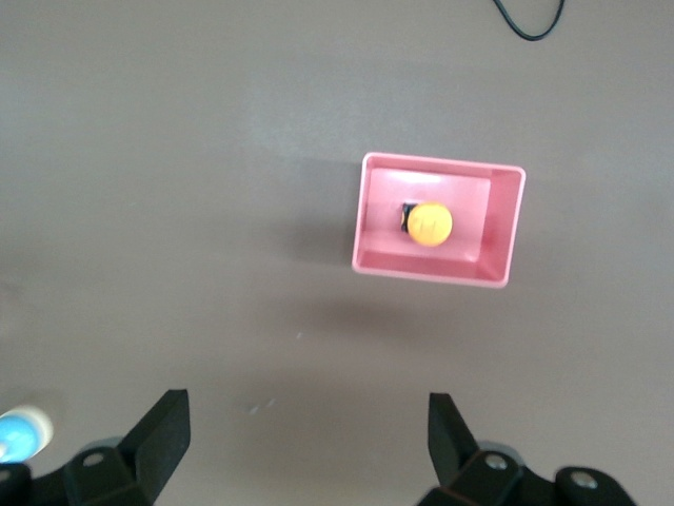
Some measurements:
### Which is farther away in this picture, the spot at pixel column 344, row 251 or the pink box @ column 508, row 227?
the spot at pixel column 344, row 251

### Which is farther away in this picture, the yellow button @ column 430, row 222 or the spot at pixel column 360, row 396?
the spot at pixel column 360, row 396

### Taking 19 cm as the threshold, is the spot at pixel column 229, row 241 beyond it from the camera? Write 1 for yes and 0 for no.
1

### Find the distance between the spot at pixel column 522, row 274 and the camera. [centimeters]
approximately 44.3 cm

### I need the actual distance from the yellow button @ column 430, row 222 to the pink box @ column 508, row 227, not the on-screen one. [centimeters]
approximately 7.9 cm

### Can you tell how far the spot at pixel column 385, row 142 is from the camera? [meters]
approximately 0.426 m

